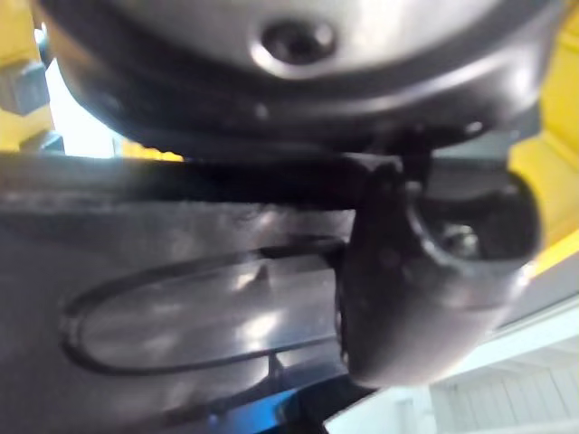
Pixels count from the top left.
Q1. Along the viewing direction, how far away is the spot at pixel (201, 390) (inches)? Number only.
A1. 3.6

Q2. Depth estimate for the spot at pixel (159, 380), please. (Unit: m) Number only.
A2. 0.084

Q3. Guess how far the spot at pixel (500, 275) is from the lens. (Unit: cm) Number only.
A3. 5.6

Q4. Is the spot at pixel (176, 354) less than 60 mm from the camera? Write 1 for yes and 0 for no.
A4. 0

